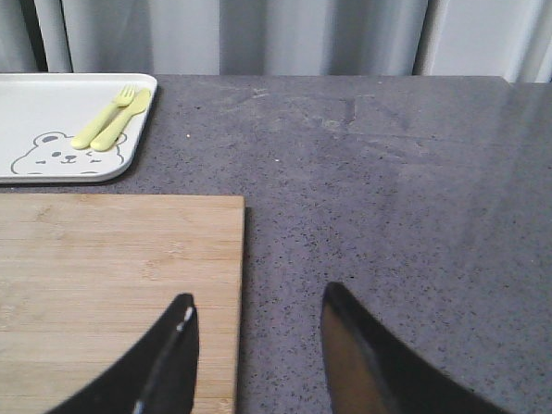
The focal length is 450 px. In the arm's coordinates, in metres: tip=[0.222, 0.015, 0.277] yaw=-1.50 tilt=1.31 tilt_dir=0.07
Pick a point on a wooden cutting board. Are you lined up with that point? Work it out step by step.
Wooden cutting board: at (69, 275)
Where the gripper would land if it went straight down: below the image
Offset right in the image ~ -0.146 m
Offset up in the image ~ 0.170 m
Image right, in the arm's axes = (cos(yaw), sin(yaw)) = (cos(-1.50), sin(-1.50)) = (0.071, -0.997)
Image up, in the arm's axes = (-sin(yaw), cos(yaw)) = (0.997, 0.071)
Move = offset right * image right + offset up * image up = -0.146 * (0.071, -0.997) + 0.170 * (0.997, 0.071) = (0.159, 0.158) m
Goal = tip + move = (0.222, 0.015) + (0.159, 0.158) = (0.381, 0.173) m
Length of the move = sqrt(0.159**2 + 0.158**2) = 0.224 m
Lined up (within 0.02 m)? 0.224 >= 0.02, so no
